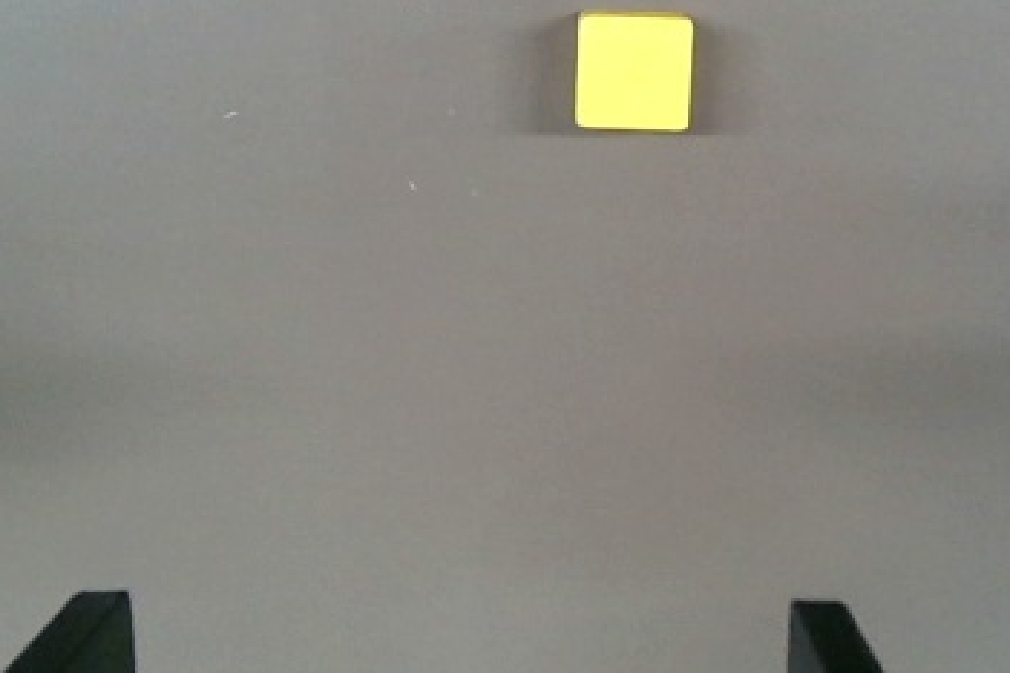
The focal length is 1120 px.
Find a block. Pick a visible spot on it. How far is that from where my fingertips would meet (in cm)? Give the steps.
Where the fingertips would meet: at (472, 628), depth ≈ 16.4 cm
Block: at (634, 73), depth ≈ 49.3 cm
Ahead = object depth − fingertip depth = 49.3 − 16.4 = 32.9 cm
Right of the fingertips ≈ 5.0 cm
Down from the fingertips ≈ -12.6 cm
Total distance = √(ahead² + right² + down²) = √(32.9² + 5.0² + (-12.6)²) = 35.6 cm
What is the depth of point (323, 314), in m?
0.575
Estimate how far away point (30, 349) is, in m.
0.586
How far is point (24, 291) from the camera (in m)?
0.578
